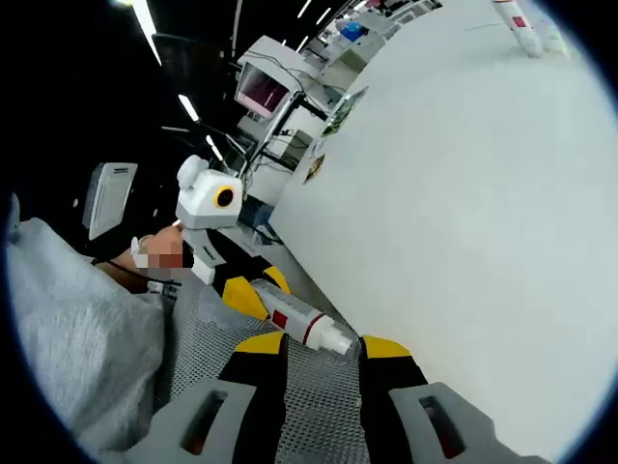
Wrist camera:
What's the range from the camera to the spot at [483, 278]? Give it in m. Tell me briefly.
Maybe 0.093 metres.

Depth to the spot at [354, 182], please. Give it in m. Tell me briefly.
0.260 metres or so.

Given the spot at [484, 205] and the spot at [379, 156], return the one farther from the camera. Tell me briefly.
The spot at [379, 156] is further.

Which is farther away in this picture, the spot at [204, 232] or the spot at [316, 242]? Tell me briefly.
It's the spot at [316, 242].

